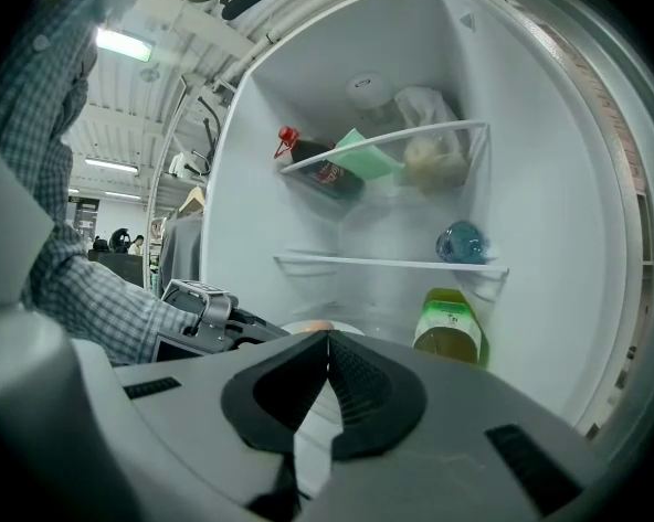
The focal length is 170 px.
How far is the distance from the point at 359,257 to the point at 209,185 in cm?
46.0

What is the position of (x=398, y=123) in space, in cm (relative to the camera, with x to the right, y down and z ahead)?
(19.9, -38.5, 36.2)

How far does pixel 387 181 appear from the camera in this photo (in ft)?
1.62

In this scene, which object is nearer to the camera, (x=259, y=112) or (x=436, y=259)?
(x=259, y=112)

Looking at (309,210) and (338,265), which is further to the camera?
(338,265)

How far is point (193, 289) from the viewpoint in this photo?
7.09 inches

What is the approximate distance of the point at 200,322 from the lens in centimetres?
14.6

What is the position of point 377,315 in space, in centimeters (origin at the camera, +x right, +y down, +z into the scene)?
(15.9, 17.4, 51.0)

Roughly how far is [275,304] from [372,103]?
560 millimetres

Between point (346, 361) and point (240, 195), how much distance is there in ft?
1.08

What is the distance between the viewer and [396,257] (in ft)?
1.59

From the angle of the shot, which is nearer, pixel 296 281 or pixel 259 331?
pixel 259 331

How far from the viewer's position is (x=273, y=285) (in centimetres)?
37.6

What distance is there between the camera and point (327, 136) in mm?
445

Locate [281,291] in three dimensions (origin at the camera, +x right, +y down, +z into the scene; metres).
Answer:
(-0.111, 0.075, 0.396)

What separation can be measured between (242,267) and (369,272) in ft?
1.24

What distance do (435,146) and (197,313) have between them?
0.48 meters

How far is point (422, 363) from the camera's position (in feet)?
0.21

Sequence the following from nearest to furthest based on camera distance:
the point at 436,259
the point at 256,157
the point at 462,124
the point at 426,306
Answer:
the point at 462,124 < the point at 426,306 < the point at 256,157 < the point at 436,259

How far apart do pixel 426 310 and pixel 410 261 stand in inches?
9.92

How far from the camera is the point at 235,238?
0.967ft

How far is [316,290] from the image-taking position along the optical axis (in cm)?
50.9

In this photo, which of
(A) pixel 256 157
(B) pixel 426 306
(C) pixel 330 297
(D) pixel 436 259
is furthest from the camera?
(C) pixel 330 297
